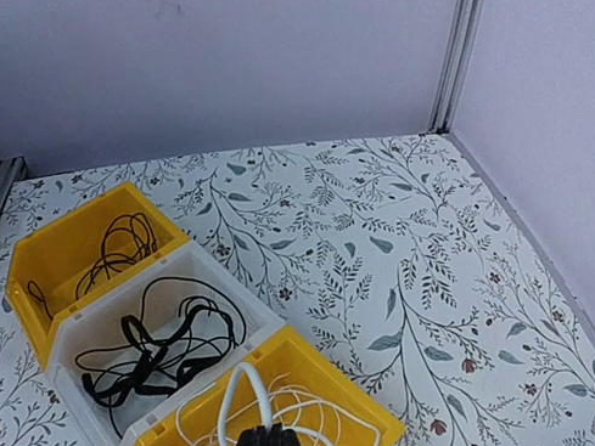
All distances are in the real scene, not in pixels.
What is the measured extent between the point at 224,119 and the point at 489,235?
16.81 inches

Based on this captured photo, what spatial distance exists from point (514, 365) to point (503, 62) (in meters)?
0.42

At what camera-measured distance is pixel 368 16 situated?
22.10 inches

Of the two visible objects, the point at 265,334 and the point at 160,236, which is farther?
the point at 160,236

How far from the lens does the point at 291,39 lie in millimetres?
565

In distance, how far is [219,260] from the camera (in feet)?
1.48

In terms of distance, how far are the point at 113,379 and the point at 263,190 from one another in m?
0.30

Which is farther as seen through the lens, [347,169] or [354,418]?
[347,169]

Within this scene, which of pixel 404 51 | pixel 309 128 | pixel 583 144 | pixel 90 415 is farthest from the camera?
pixel 309 128

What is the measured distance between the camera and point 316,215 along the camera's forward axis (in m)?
0.51

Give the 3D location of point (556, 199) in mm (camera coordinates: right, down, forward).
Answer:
(345, -32, 479)

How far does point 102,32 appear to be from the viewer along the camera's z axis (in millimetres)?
487

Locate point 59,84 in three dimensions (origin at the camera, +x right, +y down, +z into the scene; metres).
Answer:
(-0.347, -0.208, 0.517)

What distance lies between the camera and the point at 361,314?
0.41 metres

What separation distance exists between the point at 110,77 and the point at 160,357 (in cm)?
41.6

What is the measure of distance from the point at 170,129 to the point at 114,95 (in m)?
0.11

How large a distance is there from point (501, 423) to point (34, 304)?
47.4 centimetres

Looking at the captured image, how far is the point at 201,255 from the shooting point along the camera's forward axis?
13.85 inches

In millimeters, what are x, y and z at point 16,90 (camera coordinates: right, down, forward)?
(-417, -204, 500)

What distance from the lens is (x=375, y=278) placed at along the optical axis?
44.5cm

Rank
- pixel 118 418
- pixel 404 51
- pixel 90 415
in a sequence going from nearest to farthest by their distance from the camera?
1. pixel 90 415
2. pixel 118 418
3. pixel 404 51

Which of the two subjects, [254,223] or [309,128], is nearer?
[254,223]

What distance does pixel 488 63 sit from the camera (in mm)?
566
